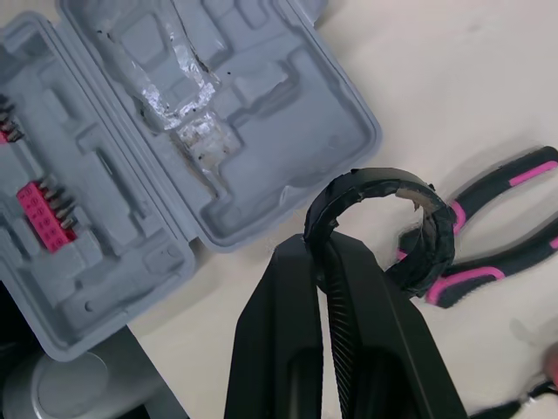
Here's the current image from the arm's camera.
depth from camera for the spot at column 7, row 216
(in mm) about 228 mm
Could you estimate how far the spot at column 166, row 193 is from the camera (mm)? about 210 mm
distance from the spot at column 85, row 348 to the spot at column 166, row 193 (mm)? about 111 mm
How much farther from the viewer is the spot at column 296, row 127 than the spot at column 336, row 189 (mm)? about 121 mm
